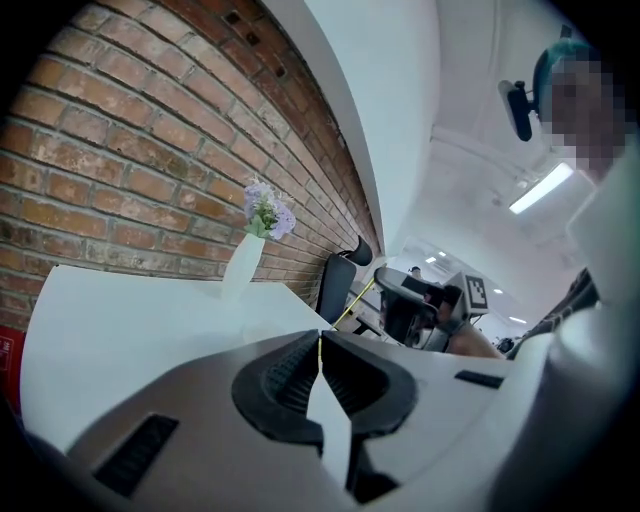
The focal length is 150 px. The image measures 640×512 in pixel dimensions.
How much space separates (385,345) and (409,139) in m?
1.26

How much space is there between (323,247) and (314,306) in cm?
71.5

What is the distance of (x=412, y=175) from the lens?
1386mm

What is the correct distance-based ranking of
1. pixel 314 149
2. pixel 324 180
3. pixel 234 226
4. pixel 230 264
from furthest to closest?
pixel 324 180 > pixel 314 149 > pixel 234 226 > pixel 230 264

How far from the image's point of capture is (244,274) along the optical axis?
0.39 meters

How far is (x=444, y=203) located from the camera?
2505 millimetres

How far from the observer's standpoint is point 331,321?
1.09 meters

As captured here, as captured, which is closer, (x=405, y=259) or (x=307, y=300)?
(x=307, y=300)

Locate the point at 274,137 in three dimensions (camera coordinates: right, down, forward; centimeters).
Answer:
(-13.2, -34.6, 36.3)

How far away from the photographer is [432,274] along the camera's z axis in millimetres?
4113

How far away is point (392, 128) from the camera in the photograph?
54.8 centimetres

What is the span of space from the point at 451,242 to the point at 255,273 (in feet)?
11.30

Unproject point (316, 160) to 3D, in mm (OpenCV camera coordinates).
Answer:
(-13, -375, 533)

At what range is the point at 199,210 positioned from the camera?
31.5cm

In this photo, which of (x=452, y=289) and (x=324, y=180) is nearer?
(x=452, y=289)

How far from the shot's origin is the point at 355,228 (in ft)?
3.98

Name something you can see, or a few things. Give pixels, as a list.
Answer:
- red brick wall (120, 171)

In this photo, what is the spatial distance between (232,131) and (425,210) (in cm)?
343.2
